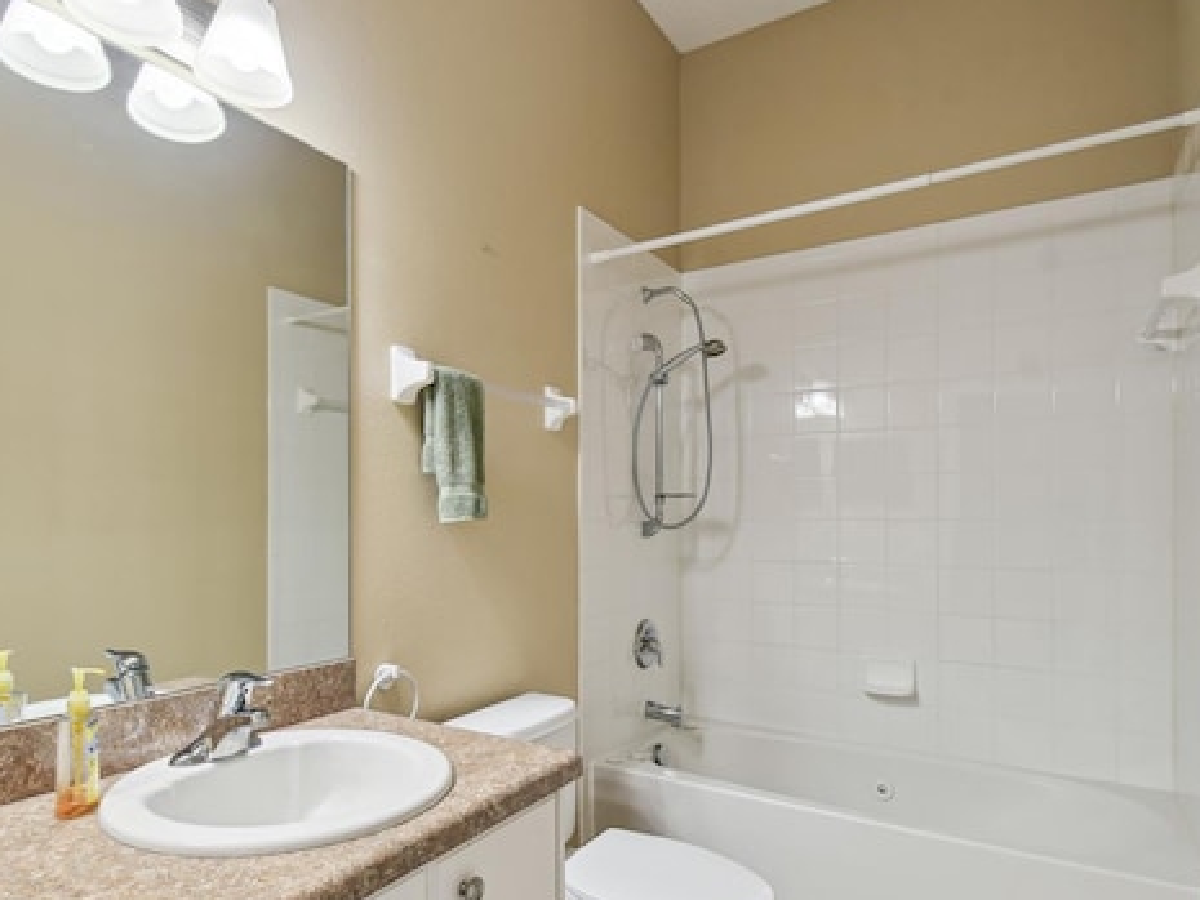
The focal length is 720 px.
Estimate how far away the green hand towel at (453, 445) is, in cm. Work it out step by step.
Edges: (451, 368), (454, 524)
Physical size ≈ 34.4 cm
Size in pixels = √((454 - 451)² + (524 - 368)²) = 156 px
Depth = focal length × physical size / size in pixels = 720 × 34.4 / 156 = 158.8 cm
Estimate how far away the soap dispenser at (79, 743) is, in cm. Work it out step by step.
Edges: (79, 667), (76, 819)
Physical size ≈ 19.3 cm
Size in pixels = √((79 - 76)² + (819 - 667)²) = 152 px
Depth = focal length × physical size / size in pixels = 720 × 19.3 / 152 = 91.4 cm
